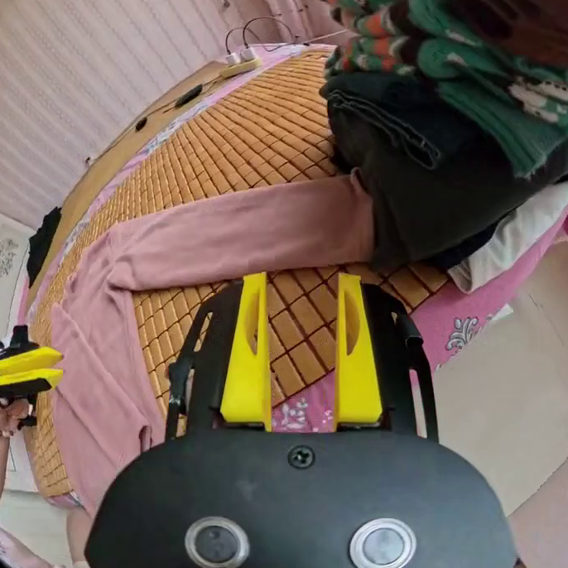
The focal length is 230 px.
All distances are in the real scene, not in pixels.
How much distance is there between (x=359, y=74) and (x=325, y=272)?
186mm

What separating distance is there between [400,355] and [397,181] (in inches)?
5.43

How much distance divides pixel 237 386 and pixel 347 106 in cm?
23.8

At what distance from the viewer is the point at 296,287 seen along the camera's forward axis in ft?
0.772

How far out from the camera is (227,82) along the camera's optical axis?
638mm

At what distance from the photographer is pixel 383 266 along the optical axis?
196 mm

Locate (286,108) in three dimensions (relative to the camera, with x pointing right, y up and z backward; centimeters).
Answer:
(0.0, 34.3, -37.7)

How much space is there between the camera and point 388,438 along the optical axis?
0.046m

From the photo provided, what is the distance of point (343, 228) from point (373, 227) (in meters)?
0.034

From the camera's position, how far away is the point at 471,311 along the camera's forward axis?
16.3 cm

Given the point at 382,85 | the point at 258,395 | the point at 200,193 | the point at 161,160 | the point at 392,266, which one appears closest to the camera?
the point at 258,395

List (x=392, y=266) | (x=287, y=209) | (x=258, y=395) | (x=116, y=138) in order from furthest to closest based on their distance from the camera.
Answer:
(x=116, y=138)
(x=287, y=209)
(x=392, y=266)
(x=258, y=395)

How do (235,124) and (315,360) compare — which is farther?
(235,124)

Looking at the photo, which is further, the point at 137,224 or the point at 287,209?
the point at 137,224

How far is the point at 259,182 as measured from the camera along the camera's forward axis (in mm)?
319

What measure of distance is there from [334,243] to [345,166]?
0.112 meters

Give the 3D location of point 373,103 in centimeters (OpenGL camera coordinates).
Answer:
(6.5, 13.6, -13.5)

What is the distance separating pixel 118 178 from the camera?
0.684 m

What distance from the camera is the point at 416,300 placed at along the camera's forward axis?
183 mm

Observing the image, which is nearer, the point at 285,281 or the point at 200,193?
the point at 285,281

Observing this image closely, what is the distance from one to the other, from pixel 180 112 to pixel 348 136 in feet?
2.704

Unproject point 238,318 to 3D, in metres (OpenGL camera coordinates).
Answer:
(-0.018, -0.014, -0.090)

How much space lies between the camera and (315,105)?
0.342 meters
